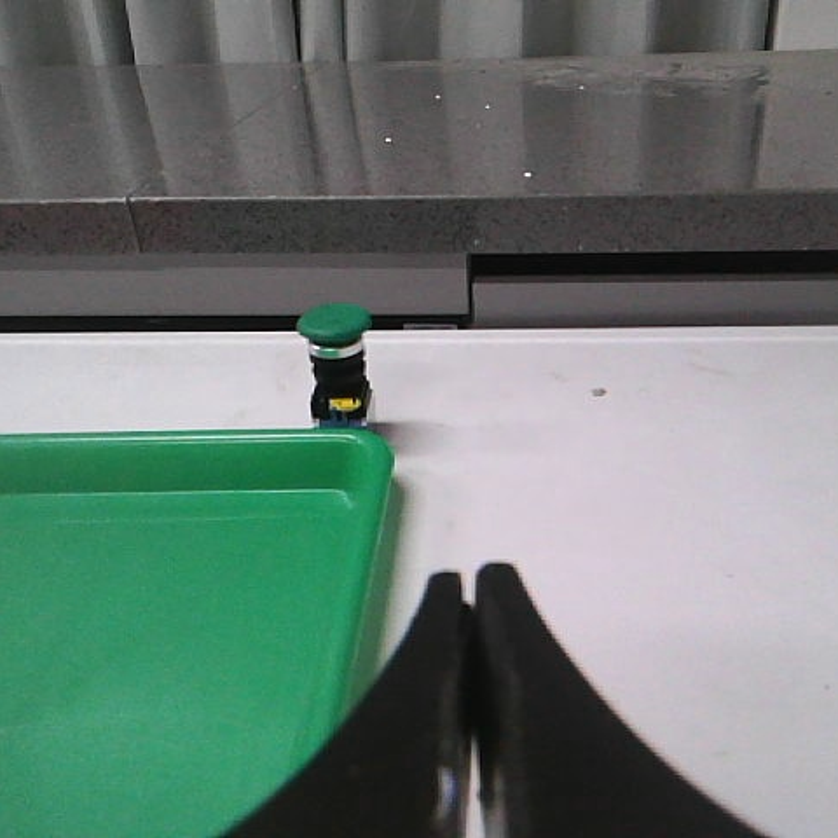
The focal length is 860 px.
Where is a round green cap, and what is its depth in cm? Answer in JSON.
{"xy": [337, 323], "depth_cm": 44.1}
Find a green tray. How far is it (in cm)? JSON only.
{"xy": [140, 603], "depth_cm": 37.5}
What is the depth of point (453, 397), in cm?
52.4
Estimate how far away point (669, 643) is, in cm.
34.6
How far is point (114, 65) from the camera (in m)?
1.10
